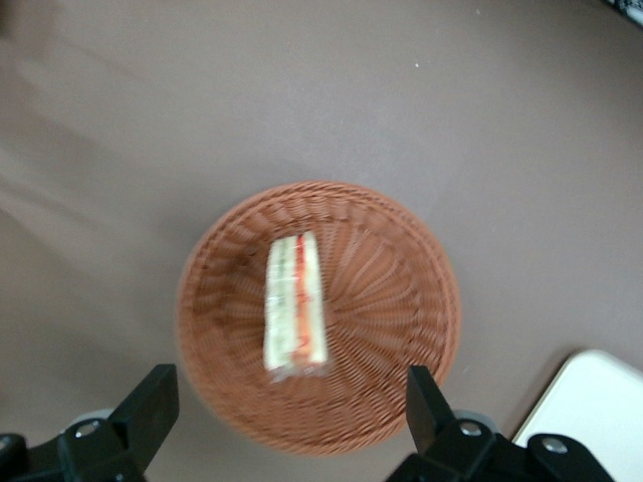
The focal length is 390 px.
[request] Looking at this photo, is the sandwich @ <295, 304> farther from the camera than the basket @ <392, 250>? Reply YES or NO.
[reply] NO
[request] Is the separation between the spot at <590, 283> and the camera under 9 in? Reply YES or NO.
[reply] NO
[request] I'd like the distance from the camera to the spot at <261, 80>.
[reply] ~41.8 cm
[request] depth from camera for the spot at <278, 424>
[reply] ~43.0 cm
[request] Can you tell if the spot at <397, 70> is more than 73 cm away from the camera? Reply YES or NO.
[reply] NO
